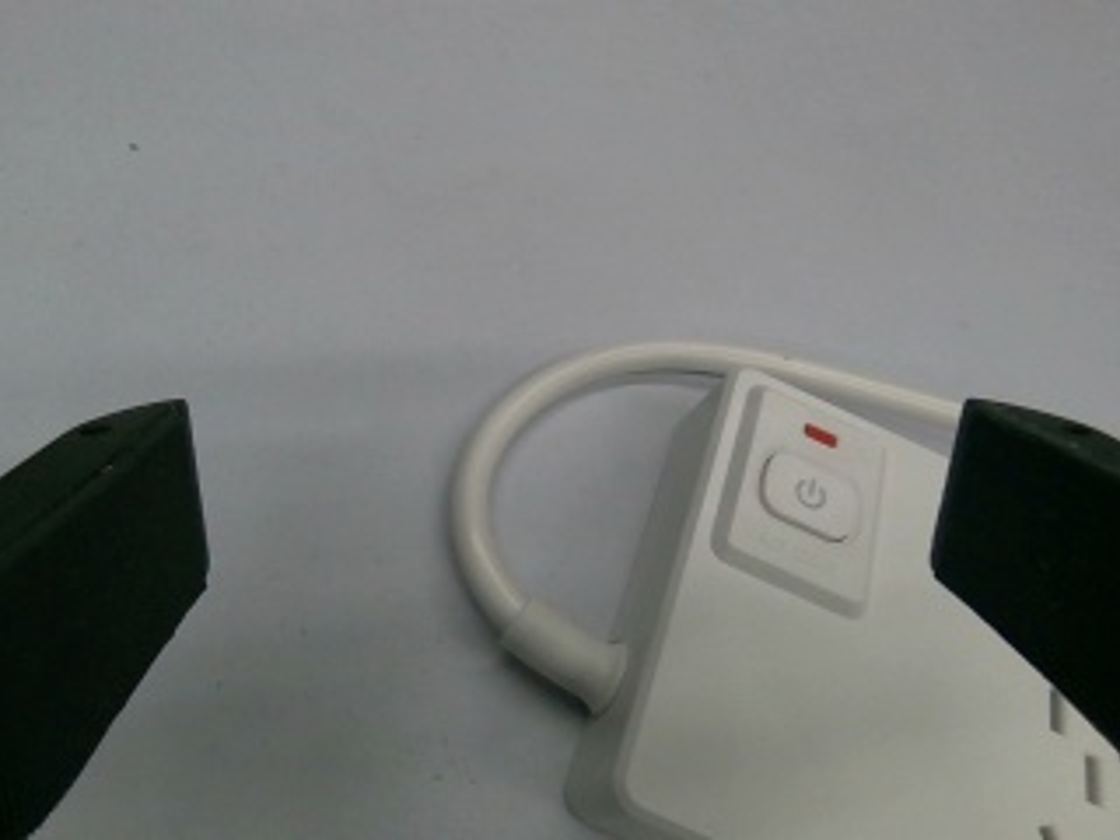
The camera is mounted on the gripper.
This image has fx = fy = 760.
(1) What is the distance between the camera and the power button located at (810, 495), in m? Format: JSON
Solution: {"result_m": 0.137}
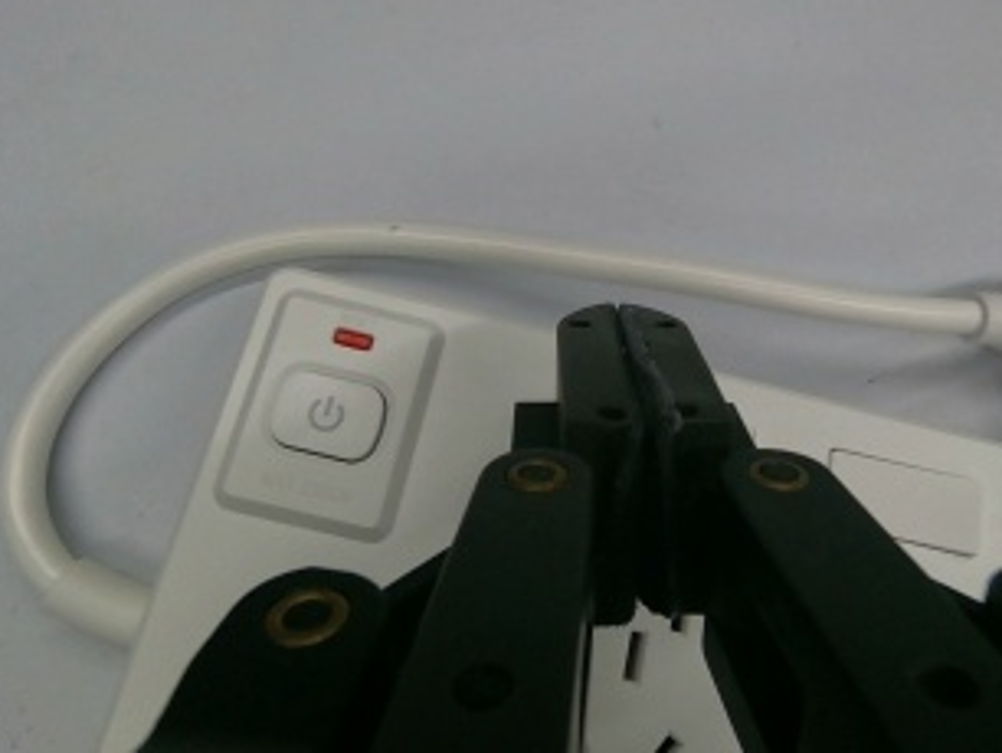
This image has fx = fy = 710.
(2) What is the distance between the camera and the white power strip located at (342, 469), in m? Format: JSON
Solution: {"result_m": 0.117}
